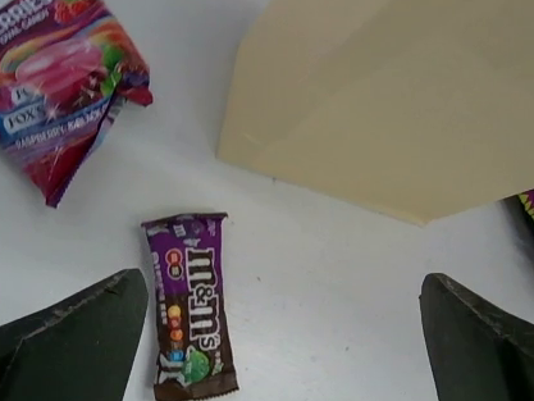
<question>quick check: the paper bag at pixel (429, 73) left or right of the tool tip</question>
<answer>right</answer>
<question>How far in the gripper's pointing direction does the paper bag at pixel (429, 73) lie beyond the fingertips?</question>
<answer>124 millimetres</answer>
